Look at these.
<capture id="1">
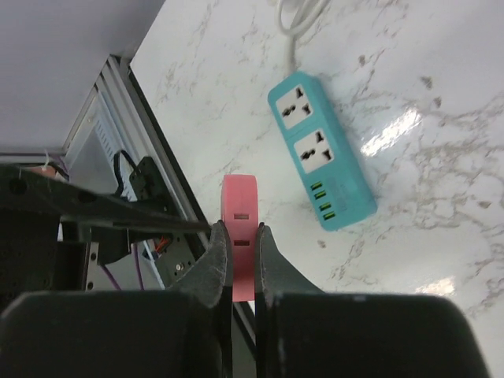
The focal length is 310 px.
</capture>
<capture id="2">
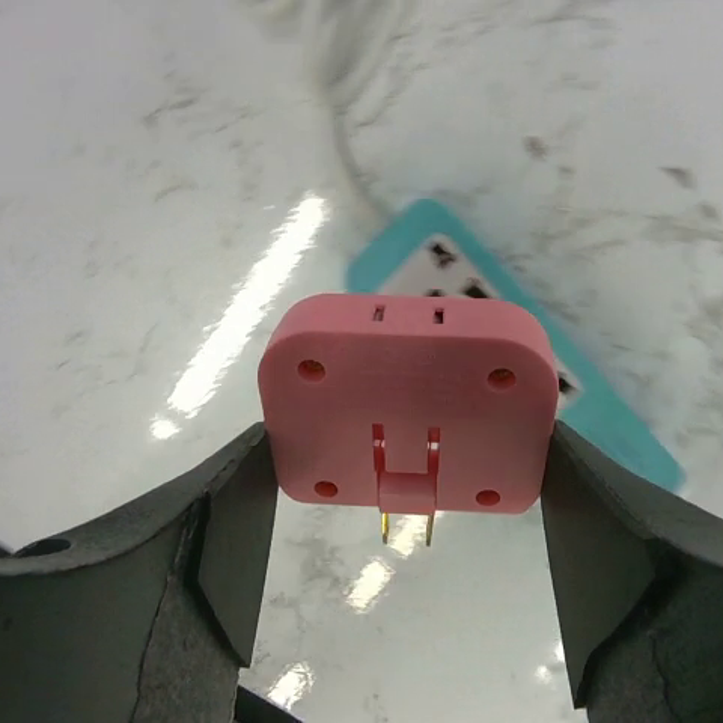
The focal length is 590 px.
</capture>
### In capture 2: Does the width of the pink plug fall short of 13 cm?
Yes

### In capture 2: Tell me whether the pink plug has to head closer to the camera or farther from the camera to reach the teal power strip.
farther

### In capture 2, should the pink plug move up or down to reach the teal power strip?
up

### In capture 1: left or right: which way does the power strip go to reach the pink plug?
left

